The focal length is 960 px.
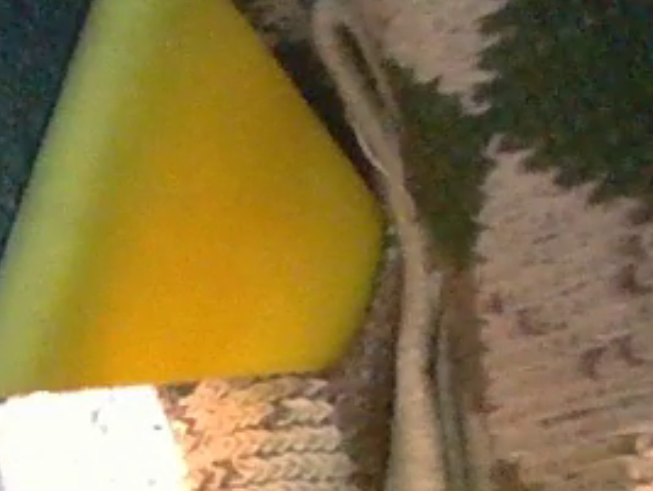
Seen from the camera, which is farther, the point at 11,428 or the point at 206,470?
the point at 11,428

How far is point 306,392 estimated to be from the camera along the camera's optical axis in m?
0.088

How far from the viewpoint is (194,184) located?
0.228 ft

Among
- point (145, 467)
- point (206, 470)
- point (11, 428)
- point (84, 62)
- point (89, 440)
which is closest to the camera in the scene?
point (84, 62)

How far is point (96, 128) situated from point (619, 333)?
1.71 inches

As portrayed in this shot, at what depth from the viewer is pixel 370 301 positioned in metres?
0.091

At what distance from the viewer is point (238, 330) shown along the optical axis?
7.7 cm

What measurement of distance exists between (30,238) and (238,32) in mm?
22

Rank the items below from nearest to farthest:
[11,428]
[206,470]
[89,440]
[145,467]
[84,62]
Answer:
[84,62] < [206,470] < [145,467] < [89,440] < [11,428]

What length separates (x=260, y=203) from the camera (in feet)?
0.249

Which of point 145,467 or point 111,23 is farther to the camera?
point 145,467

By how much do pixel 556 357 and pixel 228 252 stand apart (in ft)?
0.096

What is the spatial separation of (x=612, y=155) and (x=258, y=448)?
1.59 inches

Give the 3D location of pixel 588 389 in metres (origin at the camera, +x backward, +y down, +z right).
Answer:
(-0.079, 0.012, 0.021)

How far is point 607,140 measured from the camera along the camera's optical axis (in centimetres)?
7.8

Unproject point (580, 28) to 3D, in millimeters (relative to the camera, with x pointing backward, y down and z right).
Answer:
(-81, -18, 20)

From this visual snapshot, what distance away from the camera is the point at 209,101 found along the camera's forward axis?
0.227 feet

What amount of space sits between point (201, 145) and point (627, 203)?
0.034 meters

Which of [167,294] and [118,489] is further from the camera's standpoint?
[118,489]

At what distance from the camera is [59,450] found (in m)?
0.191

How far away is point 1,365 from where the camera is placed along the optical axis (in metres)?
0.061

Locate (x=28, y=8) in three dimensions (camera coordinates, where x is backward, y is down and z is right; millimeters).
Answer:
(-61, -15, -19)

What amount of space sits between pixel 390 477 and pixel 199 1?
4.8 centimetres
